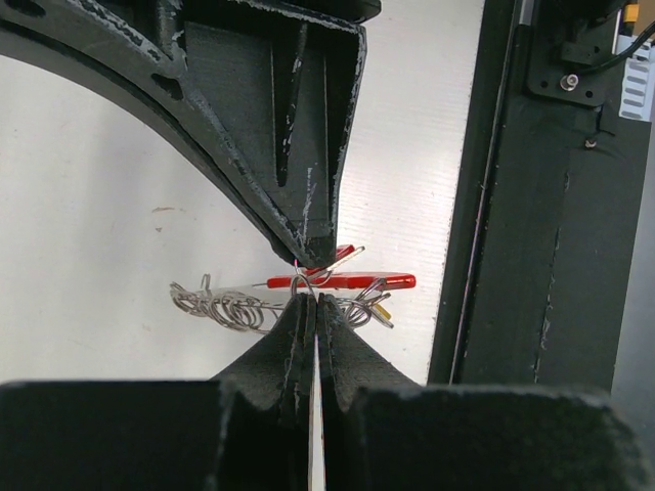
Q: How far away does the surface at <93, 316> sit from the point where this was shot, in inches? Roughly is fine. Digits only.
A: 14
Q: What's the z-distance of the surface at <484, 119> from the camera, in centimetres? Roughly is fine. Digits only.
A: 39
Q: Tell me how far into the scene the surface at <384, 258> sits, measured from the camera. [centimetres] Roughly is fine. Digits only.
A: 36
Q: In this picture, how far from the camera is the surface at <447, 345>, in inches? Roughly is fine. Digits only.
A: 14
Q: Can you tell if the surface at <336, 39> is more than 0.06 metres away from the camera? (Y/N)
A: Y.
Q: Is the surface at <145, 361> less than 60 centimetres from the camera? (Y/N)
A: Y.
